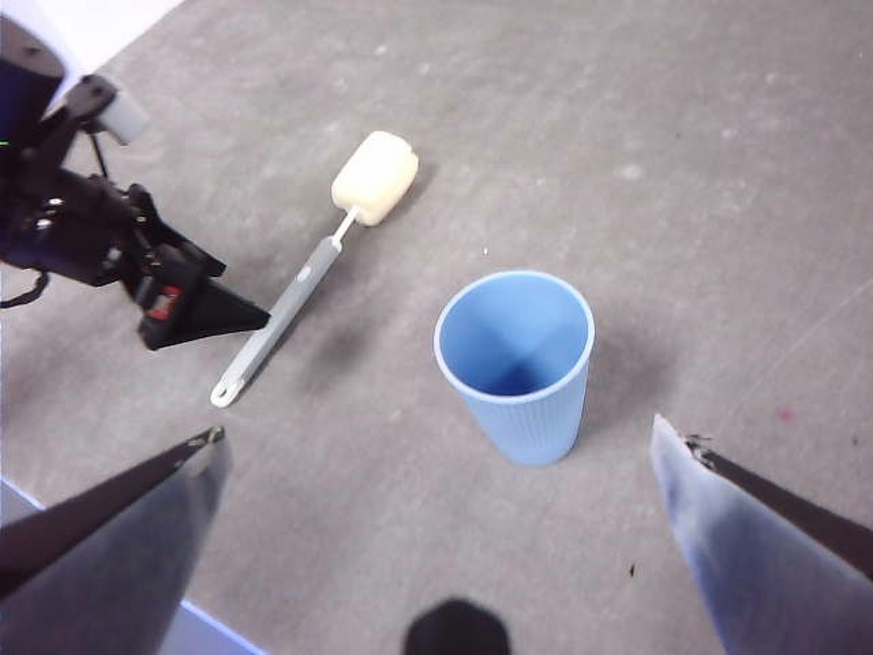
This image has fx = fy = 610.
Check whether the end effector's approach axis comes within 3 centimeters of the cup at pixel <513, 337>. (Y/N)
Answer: N.
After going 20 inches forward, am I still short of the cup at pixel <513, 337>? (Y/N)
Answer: N.
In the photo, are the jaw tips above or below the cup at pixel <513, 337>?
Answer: The jaw tips appear below the cup at pixel <513, 337> in the photo.
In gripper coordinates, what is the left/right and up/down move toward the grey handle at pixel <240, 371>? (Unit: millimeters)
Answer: The in-plane displacement from the gripper axis to the grey handle at pixel <240, 371> amounts to 154 millimeters to the left and 127 millimeters down.
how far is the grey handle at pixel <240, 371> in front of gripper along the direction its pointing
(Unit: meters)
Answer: The forward offset of the grey handle at pixel <240, 371> from the gripper's fingertips along the gripper's axis is 0.304 meters.
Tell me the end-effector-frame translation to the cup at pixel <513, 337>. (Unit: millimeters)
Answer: The hand-frame displacement from the fingertips to the cup at pixel <513, 337> is 40 millimeters to the right, 65 millimeters down and 219 millimeters forward.
